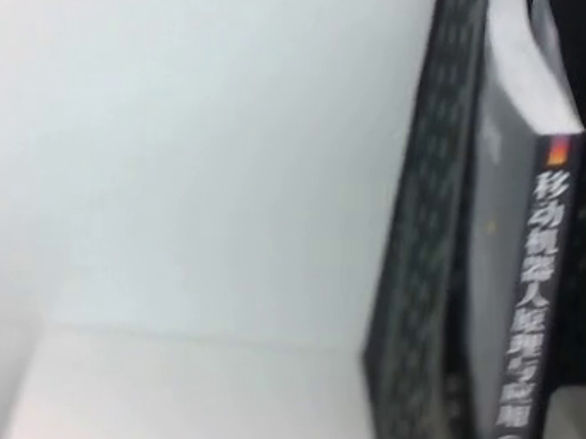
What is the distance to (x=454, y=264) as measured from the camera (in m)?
0.46

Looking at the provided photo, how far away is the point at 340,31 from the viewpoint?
0.53 metres

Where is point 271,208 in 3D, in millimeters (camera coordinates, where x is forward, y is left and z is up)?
(585, 12, 6)

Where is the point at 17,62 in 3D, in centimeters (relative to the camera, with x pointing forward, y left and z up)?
(52.9, 14.3, 8.2)

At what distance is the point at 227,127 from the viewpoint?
0.56 meters

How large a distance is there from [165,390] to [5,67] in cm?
21.7

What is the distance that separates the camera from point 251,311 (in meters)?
0.62

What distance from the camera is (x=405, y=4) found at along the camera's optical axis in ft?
1.73

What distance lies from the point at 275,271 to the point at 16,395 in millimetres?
185

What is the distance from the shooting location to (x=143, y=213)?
1.903ft

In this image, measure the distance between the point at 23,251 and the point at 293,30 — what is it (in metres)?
0.20

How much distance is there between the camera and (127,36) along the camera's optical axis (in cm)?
52.6

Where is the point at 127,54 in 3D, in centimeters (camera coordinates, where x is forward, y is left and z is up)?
(53.1, 8.6, 8.6)

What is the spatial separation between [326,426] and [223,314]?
8.9 cm

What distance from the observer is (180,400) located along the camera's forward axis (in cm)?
61.7

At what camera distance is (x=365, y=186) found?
1.910ft

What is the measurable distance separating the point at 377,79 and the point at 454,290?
14.1 cm

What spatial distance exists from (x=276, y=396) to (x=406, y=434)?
5.08 inches
